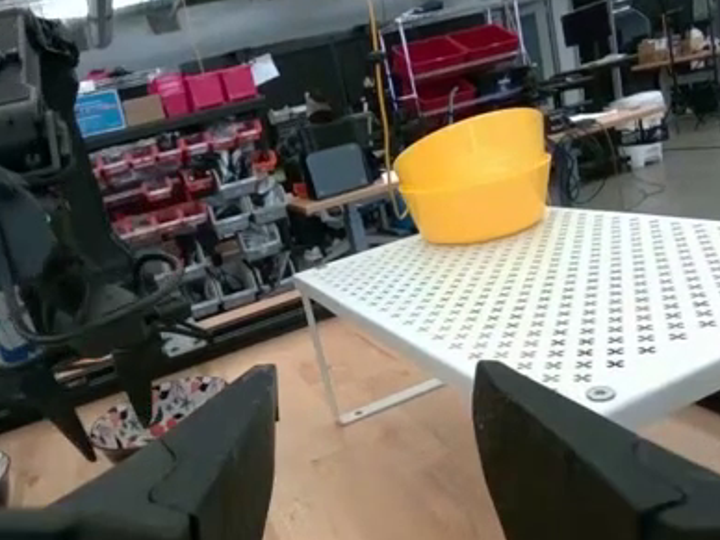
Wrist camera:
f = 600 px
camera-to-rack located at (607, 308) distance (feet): 1
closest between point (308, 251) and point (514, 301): point (514, 301)
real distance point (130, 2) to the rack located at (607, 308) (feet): 17
